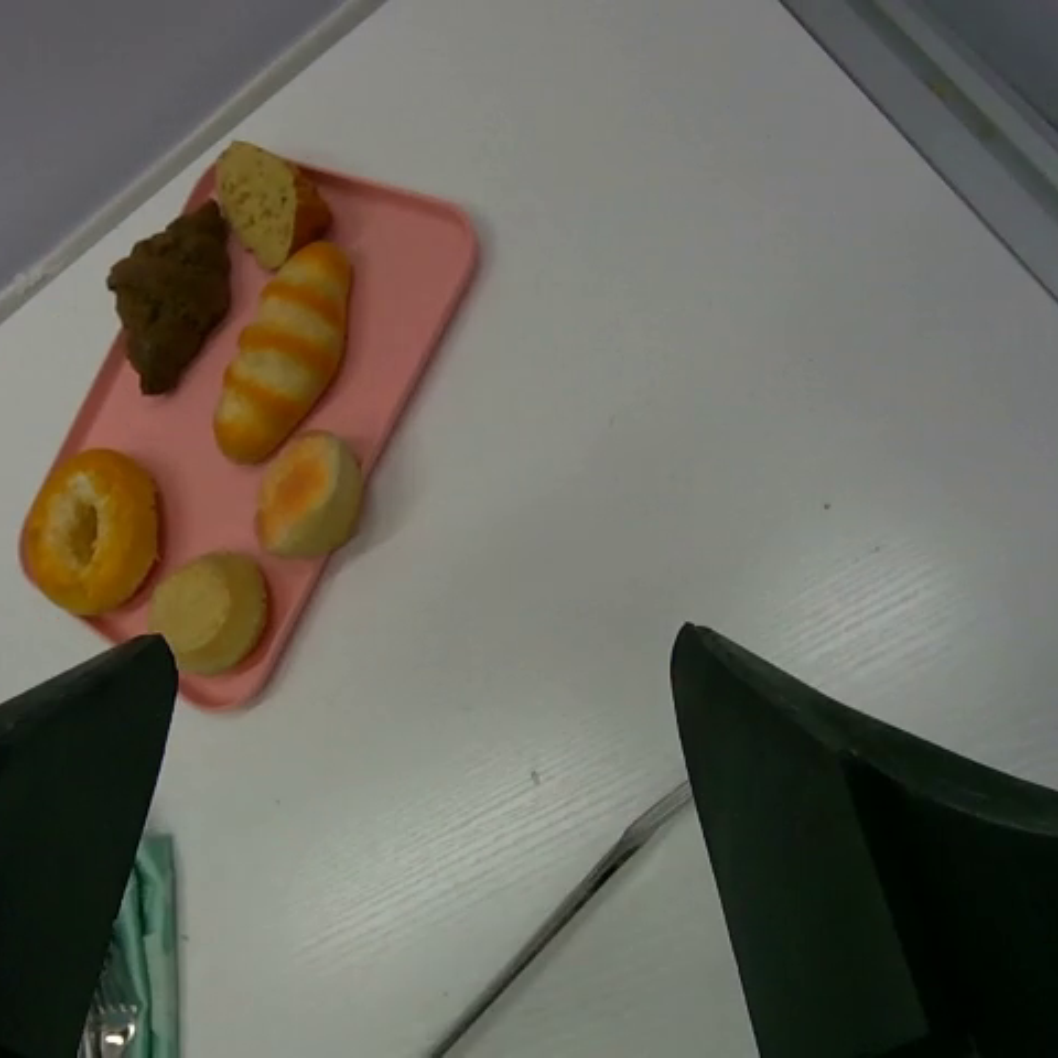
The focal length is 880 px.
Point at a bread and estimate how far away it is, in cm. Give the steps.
Pixel: (283, 364)
Endpoints: (232, 459), (340, 252)
Apparent size = sqrt((340 - 232)^2 + (459 - 252)^2) = 233 px
Real size ≈ 13.0 cm
Depth = focal length * real size / apparent size = 880 * 13.0 / 233 = 49.1 cm
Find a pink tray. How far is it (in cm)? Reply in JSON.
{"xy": [411, 243], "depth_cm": 48.8}
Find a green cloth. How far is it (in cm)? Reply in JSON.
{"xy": [146, 926], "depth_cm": 45.2}
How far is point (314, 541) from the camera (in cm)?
43.0
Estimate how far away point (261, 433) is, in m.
0.47
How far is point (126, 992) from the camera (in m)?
0.45
